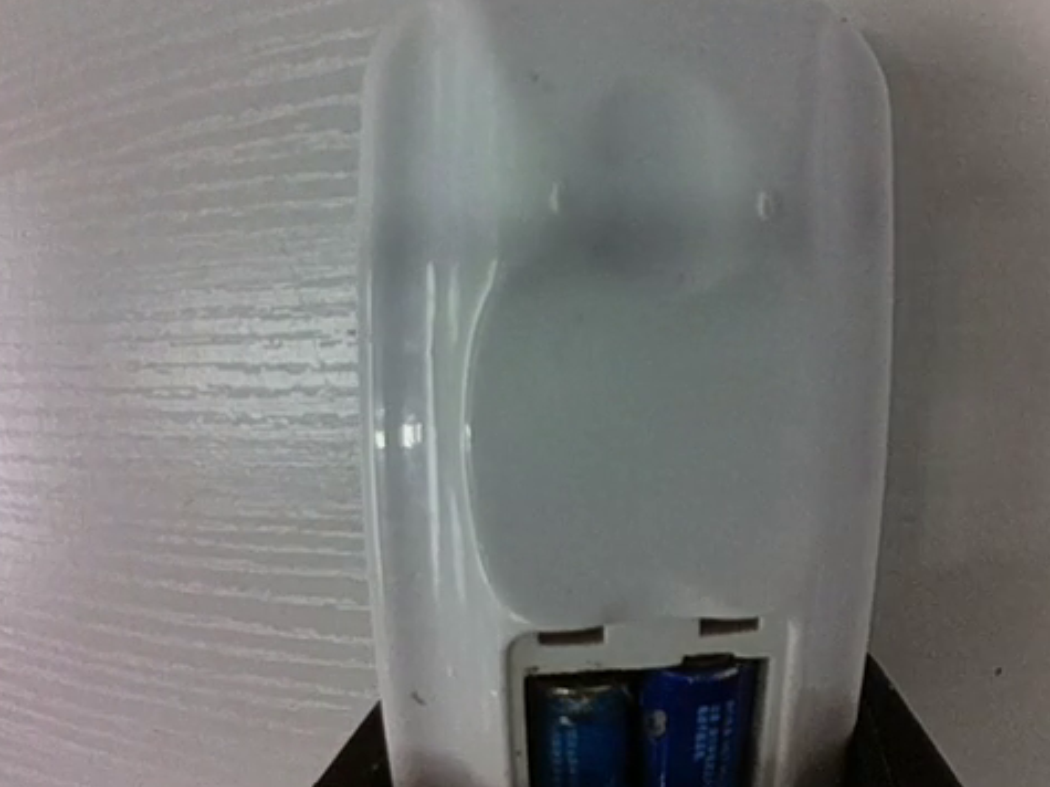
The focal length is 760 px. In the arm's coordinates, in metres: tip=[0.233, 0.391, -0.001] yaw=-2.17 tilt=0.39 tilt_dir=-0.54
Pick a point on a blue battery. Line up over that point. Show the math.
Blue battery: pixel (695, 708)
Going straight down, the gripper lands at: (618, 711)
Error right in the image ≈ 0.008 m
Error up in the image ≈ 0.016 m
Image right, in the arm's axes = (cos(yaw), sin(yaw)) = (cos(-2.17), sin(-2.17)) = (-0.564, -0.826)
Image up, in the arm's axes = (-sin(yaw), cos(yaw)) = (0.826, -0.564)
Move = error right * image right + error up * image up = 0.008 * (-0.564, -0.826) + 0.016 * (0.826, -0.564) = (0.009, -0.016) m
Goal = tip + move = (0.233, 0.391) + (0.009, -0.016) = (0.242, 0.375) m
Length of the move = sqrt(0.009^2 + (-0.016)^2) = 0.018 m
Lined up before moving (within 0.02 m)? 0.018 < 0.02, so yes
